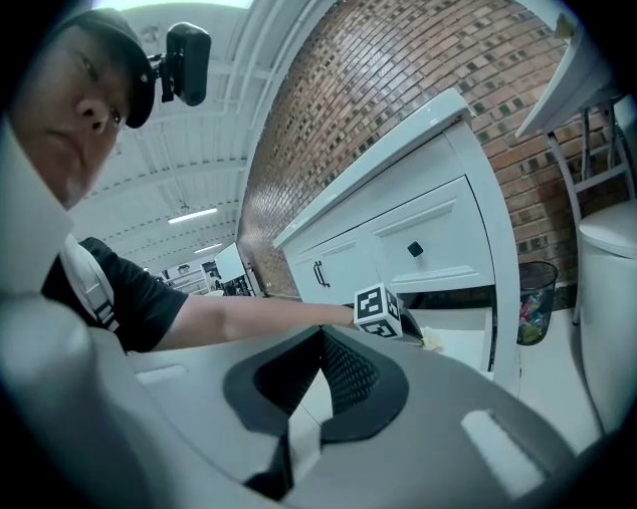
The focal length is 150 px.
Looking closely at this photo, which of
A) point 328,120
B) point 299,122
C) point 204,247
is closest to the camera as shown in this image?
point 328,120

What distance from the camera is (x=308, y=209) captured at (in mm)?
557

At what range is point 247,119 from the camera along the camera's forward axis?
1770mm

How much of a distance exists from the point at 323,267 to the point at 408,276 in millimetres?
370

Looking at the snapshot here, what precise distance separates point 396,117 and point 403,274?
0.797 metres

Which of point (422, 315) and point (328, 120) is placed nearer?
point (422, 315)

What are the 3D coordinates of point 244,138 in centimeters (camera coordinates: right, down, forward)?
(-129.6, -202.9, 210.9)

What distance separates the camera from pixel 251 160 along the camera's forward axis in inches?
92.30

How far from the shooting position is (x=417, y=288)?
0.343m

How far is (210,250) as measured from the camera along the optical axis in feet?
15.132

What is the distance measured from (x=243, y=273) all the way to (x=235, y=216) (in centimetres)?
189.4

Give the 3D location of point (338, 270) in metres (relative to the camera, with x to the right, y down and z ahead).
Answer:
(0.076, 0.063, 0.586)

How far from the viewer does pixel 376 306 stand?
0.242m

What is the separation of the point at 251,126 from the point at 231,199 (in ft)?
7.481

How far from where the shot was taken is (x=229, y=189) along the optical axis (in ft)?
10.711

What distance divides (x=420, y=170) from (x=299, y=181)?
134.1 centimetres

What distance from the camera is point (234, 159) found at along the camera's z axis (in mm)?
2532

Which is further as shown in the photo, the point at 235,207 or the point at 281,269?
the point at 235,207

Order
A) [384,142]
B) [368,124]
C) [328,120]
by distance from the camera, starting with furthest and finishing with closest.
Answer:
[328,120], [368,124], [384,142]

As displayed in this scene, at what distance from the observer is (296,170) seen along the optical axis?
1.396m

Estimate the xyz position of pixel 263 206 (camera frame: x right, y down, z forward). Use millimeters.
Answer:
(-926, -813, 2419)

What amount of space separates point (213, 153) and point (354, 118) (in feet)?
9.131

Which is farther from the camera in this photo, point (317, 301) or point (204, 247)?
point (204, 247)
